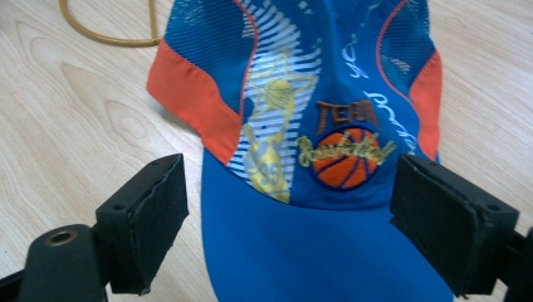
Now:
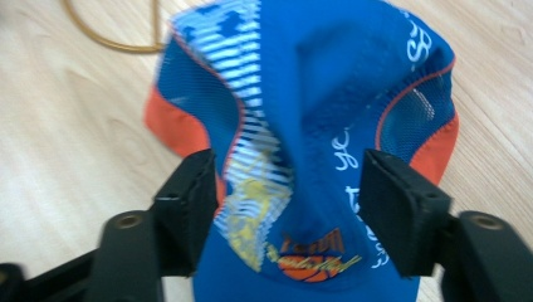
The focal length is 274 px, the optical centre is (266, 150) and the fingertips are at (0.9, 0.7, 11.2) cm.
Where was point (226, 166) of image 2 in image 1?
[246, 82]
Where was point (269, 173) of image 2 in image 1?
[292, 65]
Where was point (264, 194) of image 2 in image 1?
[288, 93]
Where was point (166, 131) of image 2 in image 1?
[172, 92]
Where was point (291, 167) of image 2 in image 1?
[316, 48]
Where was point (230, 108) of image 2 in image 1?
[243, 39]
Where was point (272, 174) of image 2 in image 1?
[295, 65]
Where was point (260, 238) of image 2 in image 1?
[288, 149]
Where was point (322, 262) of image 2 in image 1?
[361, 140]
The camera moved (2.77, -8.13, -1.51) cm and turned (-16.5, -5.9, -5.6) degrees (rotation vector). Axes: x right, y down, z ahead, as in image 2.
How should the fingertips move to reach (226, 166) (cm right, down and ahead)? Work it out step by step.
In image 1: (246, 82)
Lens distortion: small
Corrected for the turn = (246, 82) rotated by (16.5, 5.9, 5.6) degrees = (285, -11)
Parallax in y = -11 - 166 = -177 px
Pixels from centre = -11 - 150 = -161 px
Depth = (focal length * move down - pixels from centre * move ahead) / parallax = (274 * (-8.13) - (-161) * (-1.51)) / (-177) = (-2227.62 - 243.11) / (-177) = -2470.73 / (-177) = 14.0 cm
Right of the camera = (x - centre x) * depth / focal length = (226 - 266) * 14.0 / 274 = -2.0 cm
Down from the camera = (y - centre y) * depth / focal length = (166 - 150) * 14.0 / 274 = 0.8 cm
Offset = (right, down, depth) - fingertips = (-2.0, 0.8, 14.0) - (0.9, 0.7, 11.2) = (-2.9, 0.1, 2.8) cm
Between the fingers? no
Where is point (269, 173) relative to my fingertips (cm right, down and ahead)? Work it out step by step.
In image 1: (292, 65)
Lens distortion: small
Corrected for the turn = (292, 65) rotated by (16.5, 5.9, 5.6) degrees = (341, -30)
Parallax in y = -30 - 173 = -203 px
Pixels from centre = -30 - 150 = -180 px
Depth = (focal length * move down - pixels from centre * move ahead) / parallax = (274 * (-8.13) - (-180) * (-1.51)) / (-203) = (-2227.62 - 271.8) / (-203) = -2499.42 / (-203) = 12.3 cm
Right of the camera = (x - centre x) * depth / focal length = (269 - 266) * 12.3 / 274 = 0.1 cm
Down from the camera = (y - centre y) * depth / focal length = (173 - 150) * 12.3 / 274 = 1.0 cm
Offset = (right, down, depth) - fingertips = (0.1, 1.0, 12.3) - (0.9, 0.7, 11.2) = (-0.8, 0.3, 1.1) cm
Between the fingers? maybe
